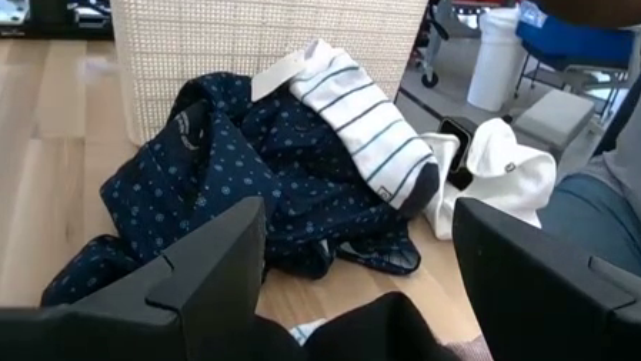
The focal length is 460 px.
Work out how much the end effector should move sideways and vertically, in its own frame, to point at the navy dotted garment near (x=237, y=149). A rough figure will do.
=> Left by 7 cm, down by 6 cm.
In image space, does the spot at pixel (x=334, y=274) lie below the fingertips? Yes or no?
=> Yes.
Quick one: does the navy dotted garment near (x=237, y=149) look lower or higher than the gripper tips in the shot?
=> Higher.
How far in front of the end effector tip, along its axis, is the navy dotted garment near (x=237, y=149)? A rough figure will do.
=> 20 cm.
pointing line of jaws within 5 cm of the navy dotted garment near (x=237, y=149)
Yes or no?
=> No.
